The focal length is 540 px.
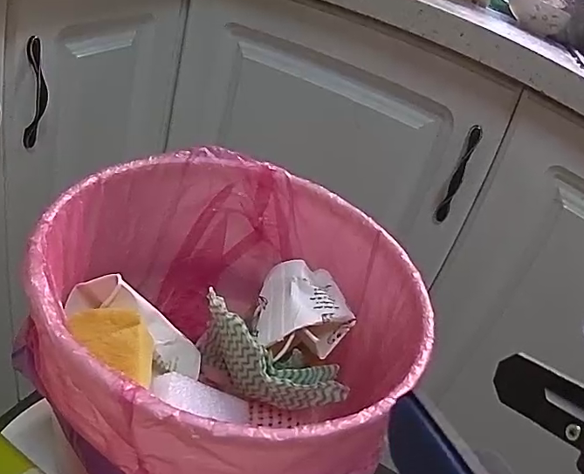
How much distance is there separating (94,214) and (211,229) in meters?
0.103

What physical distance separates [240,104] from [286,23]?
0.446 ft

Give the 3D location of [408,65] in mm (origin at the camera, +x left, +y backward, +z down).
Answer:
(-143, -603, -198)

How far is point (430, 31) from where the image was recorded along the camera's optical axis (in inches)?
21.64

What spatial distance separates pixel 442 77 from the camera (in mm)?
593

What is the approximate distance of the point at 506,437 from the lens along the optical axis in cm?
74.3

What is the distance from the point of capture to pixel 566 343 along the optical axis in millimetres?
643

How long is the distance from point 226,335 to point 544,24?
0.713 metres

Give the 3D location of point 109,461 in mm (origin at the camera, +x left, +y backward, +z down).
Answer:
(89, -247, 115)

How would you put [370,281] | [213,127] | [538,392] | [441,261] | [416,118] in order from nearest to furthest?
[538,392] → [370,281] → [416,118] → [441,261] → [213,127]

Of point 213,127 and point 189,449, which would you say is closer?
point 189,449

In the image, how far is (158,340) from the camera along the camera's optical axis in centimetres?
34.5

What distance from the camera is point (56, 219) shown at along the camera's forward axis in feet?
0.954

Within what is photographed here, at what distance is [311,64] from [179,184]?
1.141ft

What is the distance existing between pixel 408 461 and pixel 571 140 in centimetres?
55.9

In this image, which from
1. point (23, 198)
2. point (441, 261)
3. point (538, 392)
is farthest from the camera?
point (441, 261)

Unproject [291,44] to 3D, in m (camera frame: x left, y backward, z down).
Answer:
(-0.006, -0.658, -0.243)

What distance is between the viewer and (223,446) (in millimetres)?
210

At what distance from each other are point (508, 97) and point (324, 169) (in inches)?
10.34

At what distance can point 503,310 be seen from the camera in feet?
2.210

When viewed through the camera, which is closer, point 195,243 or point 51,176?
point 195,243

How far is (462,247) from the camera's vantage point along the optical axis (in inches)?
26.49

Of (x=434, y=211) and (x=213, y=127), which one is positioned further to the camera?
(x=213, y=127)
